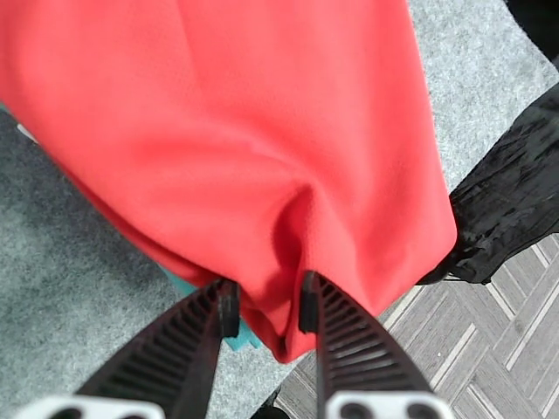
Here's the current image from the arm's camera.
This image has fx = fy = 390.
depth of the wooden floor at pixel x=488, y=348
120.8 cm
Guess how far the red shirt at pixel x=237, y=130 is from the lens.
14.0 cm
i need the depth for the surface at x=106, y=247
19.4 cm
Which lies at the greater depth: the surface at x=479, y=44 or the surface at x=378, y=245?
The surface at x=479, y=44
